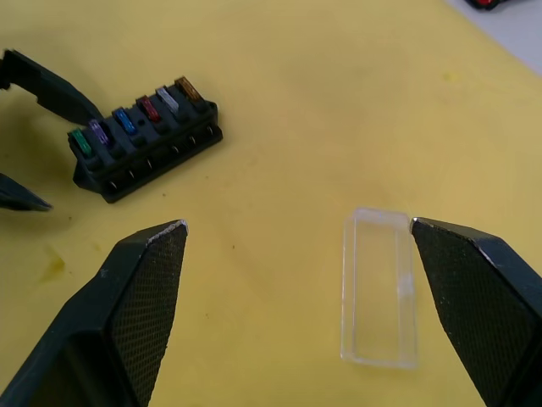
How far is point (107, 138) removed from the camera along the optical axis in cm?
20.0

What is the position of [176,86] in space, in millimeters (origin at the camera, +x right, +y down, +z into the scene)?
(-68, -81, 228)

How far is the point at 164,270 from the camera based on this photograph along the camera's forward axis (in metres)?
0.083

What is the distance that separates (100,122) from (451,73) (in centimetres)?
27.5

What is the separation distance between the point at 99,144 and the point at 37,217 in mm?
63

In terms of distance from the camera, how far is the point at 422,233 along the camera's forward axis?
0.098m

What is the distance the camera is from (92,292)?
0.061 metres

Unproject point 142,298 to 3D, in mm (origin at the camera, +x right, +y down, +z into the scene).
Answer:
(-27, 20, 68)

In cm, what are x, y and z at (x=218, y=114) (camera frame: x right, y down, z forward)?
(-4.0, -6.5, 24.4)

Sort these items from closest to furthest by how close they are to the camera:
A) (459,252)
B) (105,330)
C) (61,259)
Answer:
1. (105,330)
2. (459,252)
3. (61,259)

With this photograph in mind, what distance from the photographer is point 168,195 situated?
216mm

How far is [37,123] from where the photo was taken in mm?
234

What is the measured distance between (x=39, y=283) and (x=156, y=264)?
0.524ft

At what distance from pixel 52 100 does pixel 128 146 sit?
7.7 centimetres

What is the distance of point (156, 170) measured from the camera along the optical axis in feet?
0.714

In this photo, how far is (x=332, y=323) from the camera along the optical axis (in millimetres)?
183

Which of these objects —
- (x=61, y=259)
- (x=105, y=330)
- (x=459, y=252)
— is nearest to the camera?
(x=105, y=330)

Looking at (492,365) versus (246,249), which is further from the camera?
(246,249)

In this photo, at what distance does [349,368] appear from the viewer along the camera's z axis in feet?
0.558

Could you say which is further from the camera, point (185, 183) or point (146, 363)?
point (185, 183)

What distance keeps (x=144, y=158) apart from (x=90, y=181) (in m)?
0.038

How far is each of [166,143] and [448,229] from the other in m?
0.180

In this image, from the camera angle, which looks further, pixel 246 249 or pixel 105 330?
pixel 246 249
